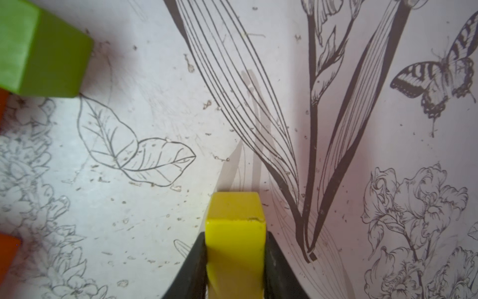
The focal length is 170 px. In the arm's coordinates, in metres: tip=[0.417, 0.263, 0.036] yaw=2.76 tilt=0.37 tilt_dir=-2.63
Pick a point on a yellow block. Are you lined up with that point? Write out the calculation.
Yellow block: at (236, 228)
Where the gripper would land: (236, 242)
Error right in the picture ≈ -0.002 m
Error up in the picture ≈ 0.015 m
Picture right, in the arm's axes = (cos(yaw), sin(yaw)) = (cos(2.76), sin(2.76)) = (-0.928, 0.372)
Picture up, in the arm's axes = (-sin(yaw), cos(yaw)) = (-0.372, -0.928)
Move = error right × picture right + error up × picture up = -0.002 × (-0.928, 0.372) + 0.015 × (-0.372, -0.928) = (-0.004, -0.015) m
New position = tip + move = (0.417, 0.263) + (-0.004, -0.015) = (0.413, 0.248) m
Distance to move = √((-0.004)² + (-0.015)²) = 0.016 m
Lined up (within 0.02 m)? 0.016 < 0.02, so yes
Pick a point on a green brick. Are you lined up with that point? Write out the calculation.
Green brick: at (45, 49)
Where the gripper would land: (236, 242)
Error right in the picture ≈ -0.074 m
Error up in the picture ≈ 0.089 m
Picture right, in the arm's axes = (cos(yaw), sin(yaw)) = (cos(2.76), sin(2.76)) = (-0.928, 0.372)
Picture up, in the arm's axes = (-sin(yaw), cos(yaw)) = (-0.372, -0.928)
Move = error right × picture right + error up × picture up = -0.074 × (-0.928, 0.372) + 0.089 × (-0.372, -0.928) = (0.036, -0.110) m
New position = tip + move = (0.417, 0.263) + (0.036, -0.110) = (0.453, 0.153) m
Distance to move = √(0.036² + (-0.110)²) = 0.116 m
Lined up (within 0.02 m)? 0.116 ≥ 0.02, so no
